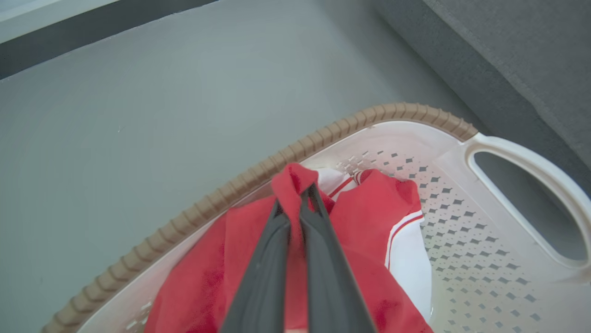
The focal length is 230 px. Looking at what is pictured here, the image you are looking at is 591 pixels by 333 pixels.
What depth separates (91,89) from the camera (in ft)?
0.909

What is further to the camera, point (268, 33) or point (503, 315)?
point (268, 33)

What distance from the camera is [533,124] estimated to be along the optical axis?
0.718 ft

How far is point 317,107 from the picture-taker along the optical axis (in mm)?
320

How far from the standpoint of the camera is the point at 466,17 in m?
0.220

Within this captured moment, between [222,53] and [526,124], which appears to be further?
[222,53]

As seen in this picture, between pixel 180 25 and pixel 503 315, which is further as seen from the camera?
pixel 180 25

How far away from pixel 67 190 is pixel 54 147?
0.060 meters

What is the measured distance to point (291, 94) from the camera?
12.60 inches

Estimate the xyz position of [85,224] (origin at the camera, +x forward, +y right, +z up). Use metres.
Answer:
(0.232, -0.234, -0.053)

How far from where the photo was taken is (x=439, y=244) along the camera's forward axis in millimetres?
213

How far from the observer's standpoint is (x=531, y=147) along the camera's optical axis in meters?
0.231

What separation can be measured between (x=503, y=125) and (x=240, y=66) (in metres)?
0.346

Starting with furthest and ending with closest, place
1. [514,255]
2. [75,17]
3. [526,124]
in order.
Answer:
[75,17] > [526,124] > [514,255]

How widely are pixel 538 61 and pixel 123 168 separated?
444mm

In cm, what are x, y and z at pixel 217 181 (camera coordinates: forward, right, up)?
(26.9, -9.7, -0.6)

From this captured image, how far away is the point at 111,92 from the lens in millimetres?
280

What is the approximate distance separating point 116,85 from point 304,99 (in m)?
0.256

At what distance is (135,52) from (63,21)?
0.316 feet

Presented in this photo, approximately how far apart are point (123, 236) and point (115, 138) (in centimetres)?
12.0

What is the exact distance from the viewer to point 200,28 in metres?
0.330

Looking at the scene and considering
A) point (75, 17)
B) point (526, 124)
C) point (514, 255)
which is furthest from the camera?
point (75, 17)

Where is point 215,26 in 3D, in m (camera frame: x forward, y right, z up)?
(0.335, -0.127, 0.232)
